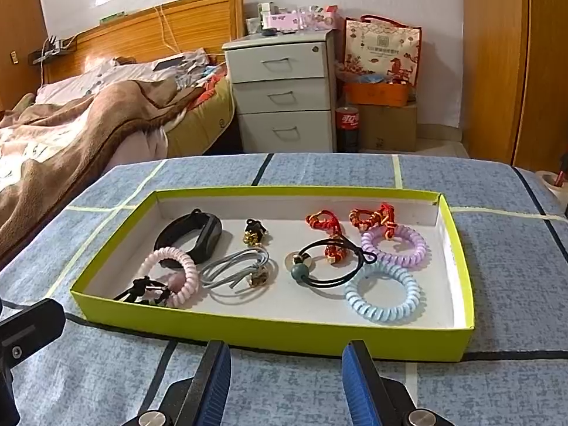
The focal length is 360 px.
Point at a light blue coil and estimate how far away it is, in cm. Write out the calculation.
Location: (372, 313)
Edges: (348, 281), (418, 304)
Size in pixels = √((418 - 348)² + (304 - 281)²) = 74 px
Physical size ≈ 5.1 cm
Depth = focal length · physical size / size in pixels = 360 · 5.1 / 74 = 24.8 cm
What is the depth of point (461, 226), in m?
0.297
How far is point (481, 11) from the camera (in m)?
0.955
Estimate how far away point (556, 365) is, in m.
0.177
